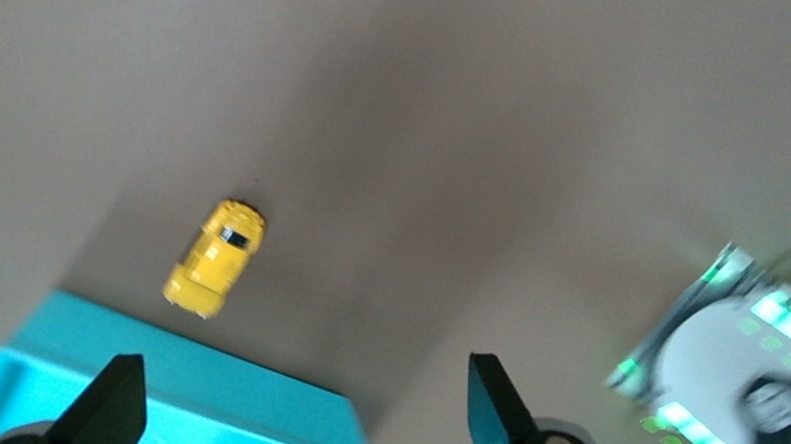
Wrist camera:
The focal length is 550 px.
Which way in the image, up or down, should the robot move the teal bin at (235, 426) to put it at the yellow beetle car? up
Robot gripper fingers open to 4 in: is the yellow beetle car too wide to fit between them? No.
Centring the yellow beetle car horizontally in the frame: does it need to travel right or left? right
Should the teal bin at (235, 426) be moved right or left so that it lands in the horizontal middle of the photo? right
